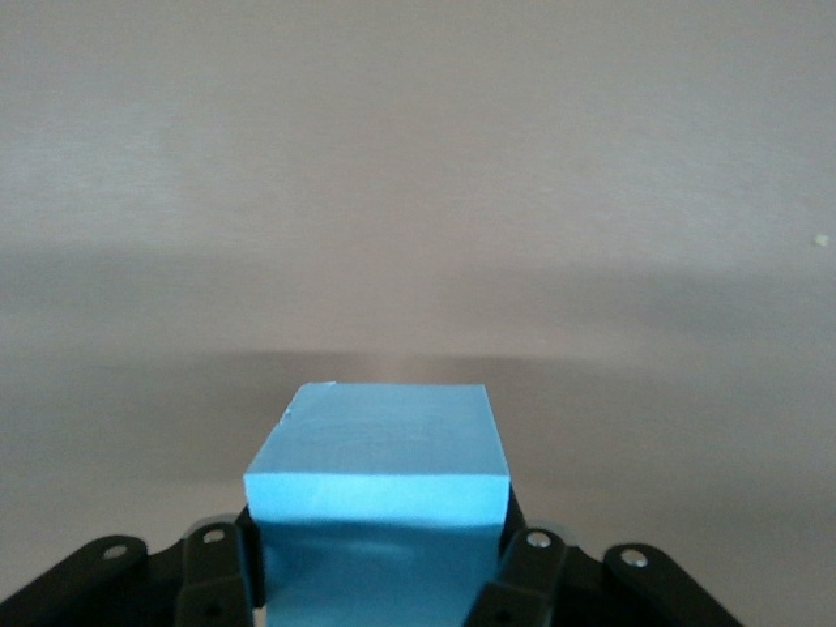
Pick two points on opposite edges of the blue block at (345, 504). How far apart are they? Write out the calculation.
Real span ~ 5.9 cm
Edge pixels: (250, 504), (506, 504)
Span in the image = 506 - 250 = 256 px
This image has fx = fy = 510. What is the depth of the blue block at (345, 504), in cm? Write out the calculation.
Distance = focal length * real span / span in the image = 510 * 5.9 / 256 = 11.8 cm
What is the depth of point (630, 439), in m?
0.27
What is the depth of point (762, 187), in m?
0.25
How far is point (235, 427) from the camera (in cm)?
26.3
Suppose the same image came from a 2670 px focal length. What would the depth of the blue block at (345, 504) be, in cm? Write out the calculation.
Distance = focal length * real span / span in the image = 2670 * 5.9 / 256 = 61.5 cm
